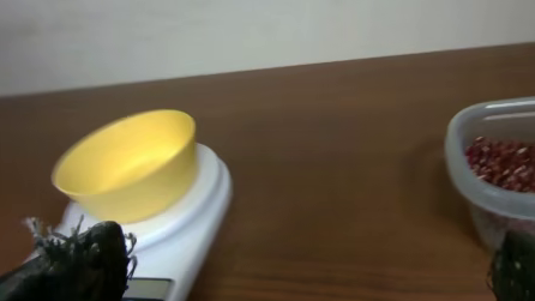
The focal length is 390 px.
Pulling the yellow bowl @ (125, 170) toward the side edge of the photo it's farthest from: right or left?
right

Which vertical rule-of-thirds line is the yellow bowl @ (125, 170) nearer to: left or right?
left

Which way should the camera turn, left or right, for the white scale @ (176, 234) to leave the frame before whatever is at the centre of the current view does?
right

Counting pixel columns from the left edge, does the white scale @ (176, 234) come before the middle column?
yes

